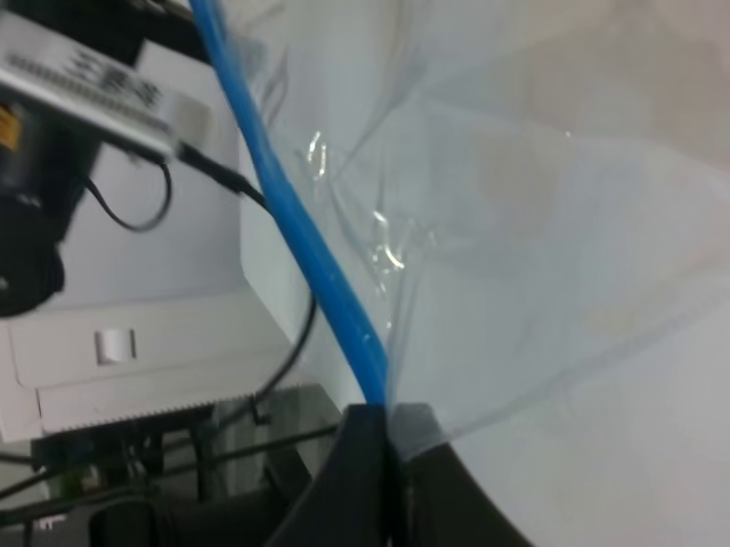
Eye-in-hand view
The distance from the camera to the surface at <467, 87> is 14in.
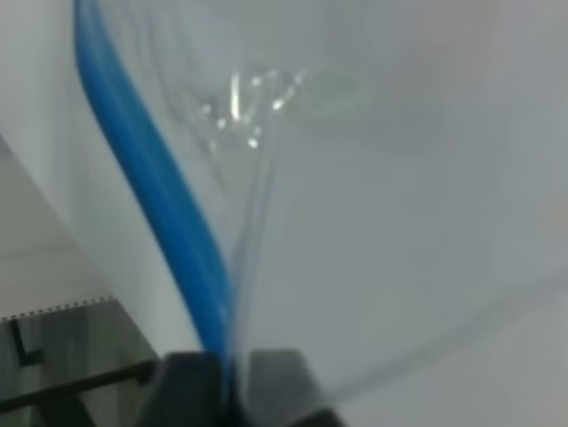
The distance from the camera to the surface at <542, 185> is 12in.
